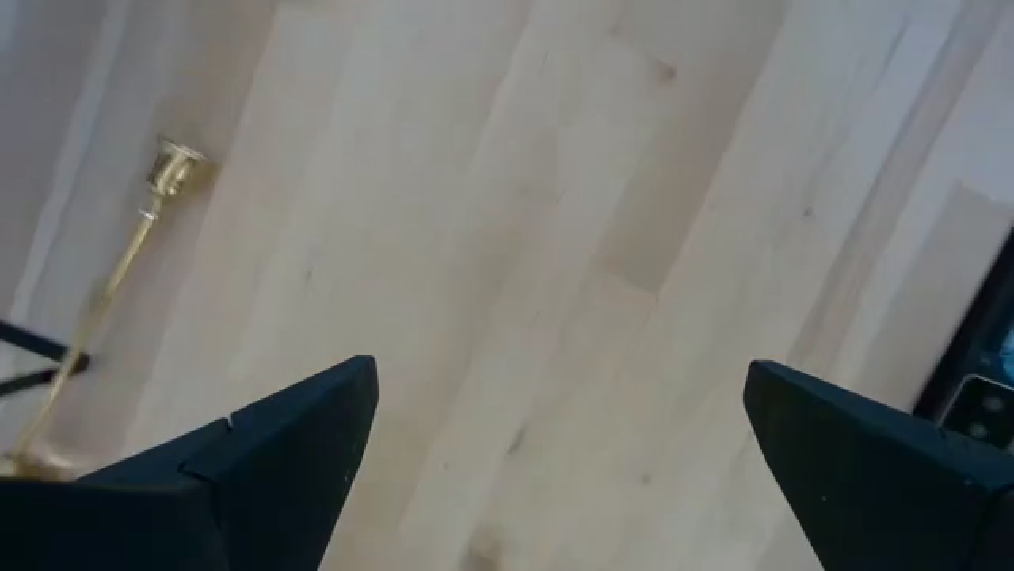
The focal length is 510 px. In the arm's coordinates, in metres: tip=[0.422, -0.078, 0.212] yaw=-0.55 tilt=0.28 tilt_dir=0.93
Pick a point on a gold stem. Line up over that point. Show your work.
Gold stem: at (97, 310)
Where the gripper would land: (520, 298)
Error right in the image ≈ -0.265 m
Error up in the image ≈ -0.005 m
Image right, in the arm's axes = (cos(yaw), sin(yaw)) = (cos(-0.55), sin(-0.55)) = (0.853, -0.523)
Image up, in the arm's axes = (-sin(yaw), cos(yaw)) = (0.523, 0.853)
Move = error right × image right + error up × image up = -0.265 × (0.853, -0.523) + (-0.005) × (0.523, 0.853) = (-0.229, 0.134) m
Target = tip + move = (0.422, -0.078) + (-0.229, 0.134) = (0.193, 0.056) m
Length of the move = √((-0.229)² + 0.134²) = 0.265 m
Already lined up (within 0.02 m)? 0.265 ≥ 0.02, so no
